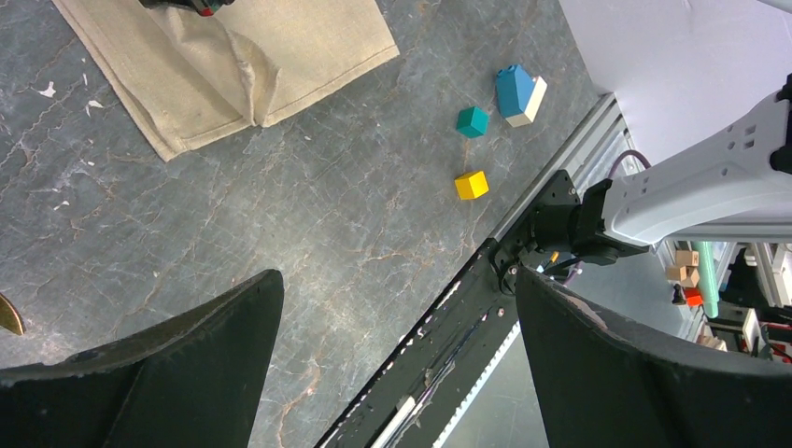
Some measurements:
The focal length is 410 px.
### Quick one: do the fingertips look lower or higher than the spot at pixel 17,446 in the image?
higher

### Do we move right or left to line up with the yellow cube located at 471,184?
right

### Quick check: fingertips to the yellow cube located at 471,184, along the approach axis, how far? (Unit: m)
0.248 meters

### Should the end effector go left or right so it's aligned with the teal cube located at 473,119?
right

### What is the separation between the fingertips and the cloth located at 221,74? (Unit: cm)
25.6 centimeters

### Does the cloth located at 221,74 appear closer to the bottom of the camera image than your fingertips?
no

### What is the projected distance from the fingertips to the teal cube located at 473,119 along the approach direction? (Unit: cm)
30.8 centimeters

